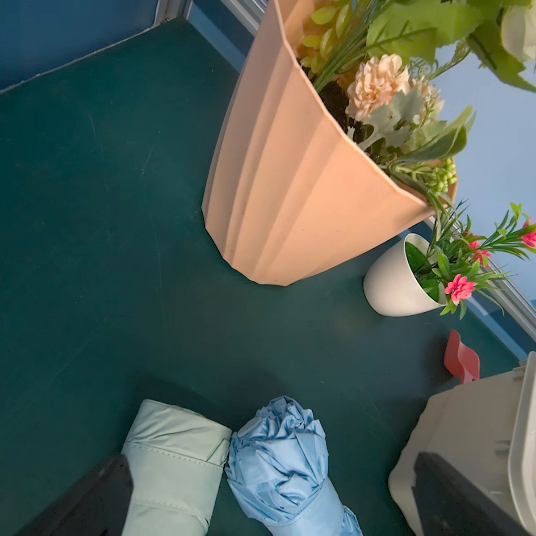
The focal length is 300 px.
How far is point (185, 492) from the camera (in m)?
0.194
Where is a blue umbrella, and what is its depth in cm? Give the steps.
Location: (277, 467)
Endpoints: (236, 498), (327, 463)
Size in pixels = sqrt((327 - 236)^2 + (498 - 463)^2) = 97 px
Actual size: about 7.1 cm
Distance = focal length * actual size / size in pixels = 300 * 7.1 / 97 = 22.0 cm
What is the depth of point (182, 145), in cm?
33.1
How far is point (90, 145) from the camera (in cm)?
27.3
